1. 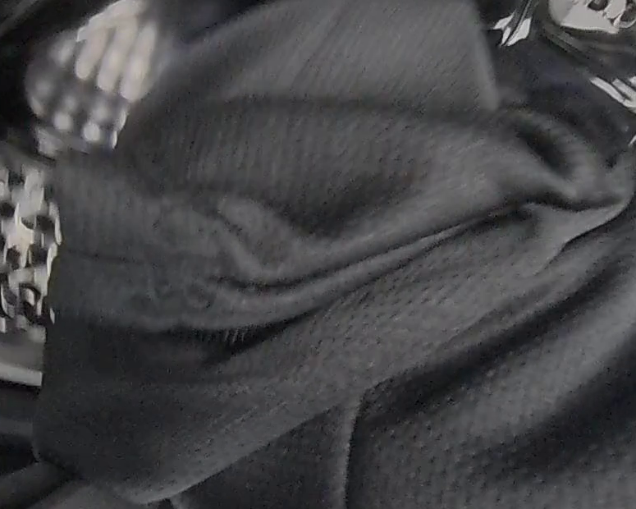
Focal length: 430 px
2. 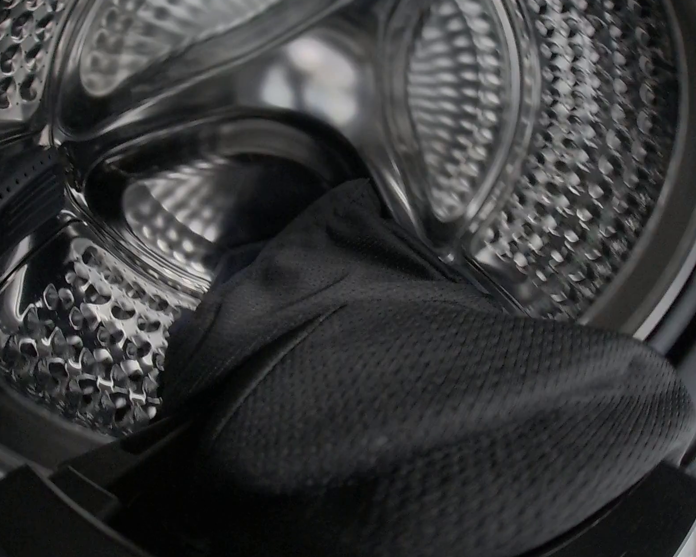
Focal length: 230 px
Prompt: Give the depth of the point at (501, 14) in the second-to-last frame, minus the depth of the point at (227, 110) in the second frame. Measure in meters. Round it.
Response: 0.15m

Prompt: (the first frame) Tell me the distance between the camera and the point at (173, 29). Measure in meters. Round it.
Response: about 0.25m

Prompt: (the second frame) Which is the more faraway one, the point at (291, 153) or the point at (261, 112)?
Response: the point at (291, 153)

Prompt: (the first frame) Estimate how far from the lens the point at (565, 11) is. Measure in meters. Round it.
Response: about 0.26m

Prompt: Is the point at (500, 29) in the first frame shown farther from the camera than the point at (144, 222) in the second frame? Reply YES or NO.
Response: YES

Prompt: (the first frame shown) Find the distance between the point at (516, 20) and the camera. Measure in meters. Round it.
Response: about 0.29m

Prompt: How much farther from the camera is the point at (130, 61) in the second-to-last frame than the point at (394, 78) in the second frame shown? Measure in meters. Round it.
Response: 0.11m

